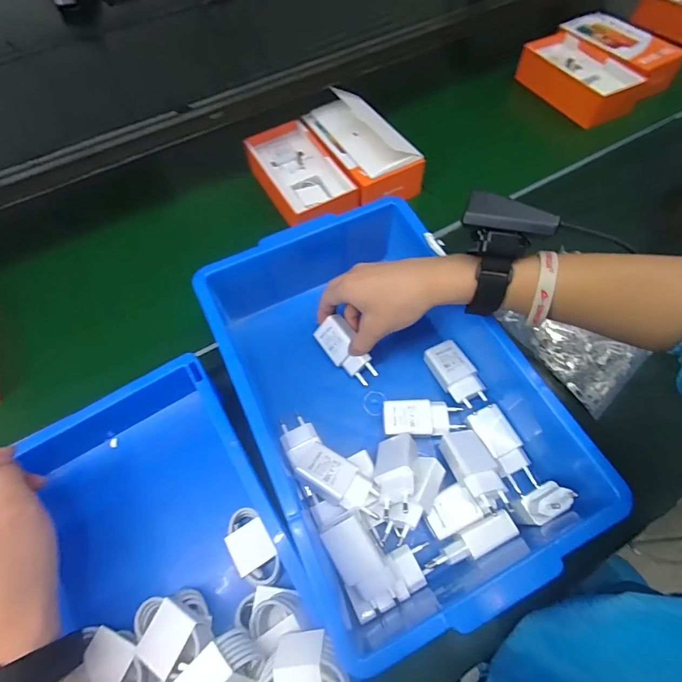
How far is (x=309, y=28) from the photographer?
105.8 centimetres

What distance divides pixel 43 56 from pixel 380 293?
1320mm

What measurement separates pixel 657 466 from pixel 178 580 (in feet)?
1.56

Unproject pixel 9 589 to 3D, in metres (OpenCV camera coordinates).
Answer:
(-0.210, 0.158, 0.247)

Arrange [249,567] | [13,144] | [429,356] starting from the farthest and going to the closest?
[13,144], [429,356], [249,567]

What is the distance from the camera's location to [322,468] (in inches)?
13.56

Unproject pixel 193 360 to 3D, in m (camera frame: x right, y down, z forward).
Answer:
(-0.146, 0.020, 0.386)

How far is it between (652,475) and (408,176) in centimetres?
45.0

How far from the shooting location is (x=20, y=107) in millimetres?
1079

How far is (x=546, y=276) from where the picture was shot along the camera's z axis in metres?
0.30

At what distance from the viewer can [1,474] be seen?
10.94 inches

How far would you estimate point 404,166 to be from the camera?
20.64 inches

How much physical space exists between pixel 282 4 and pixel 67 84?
672 mm

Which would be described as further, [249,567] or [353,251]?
[353,251]

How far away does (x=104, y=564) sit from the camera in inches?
13.66

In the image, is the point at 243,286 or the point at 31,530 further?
the point at 243,286

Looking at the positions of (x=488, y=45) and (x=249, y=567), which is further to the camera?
(x=488, y=45)

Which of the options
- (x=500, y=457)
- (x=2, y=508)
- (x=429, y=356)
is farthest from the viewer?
(x=429, y=356)

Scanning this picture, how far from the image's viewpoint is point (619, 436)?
41.8 centimetres

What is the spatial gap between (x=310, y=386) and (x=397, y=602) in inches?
8.62

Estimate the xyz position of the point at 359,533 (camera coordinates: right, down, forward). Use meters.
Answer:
(0.015, 0.155, 0.314)

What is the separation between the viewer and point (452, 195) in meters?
0.99

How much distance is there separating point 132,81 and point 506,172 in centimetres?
115.7
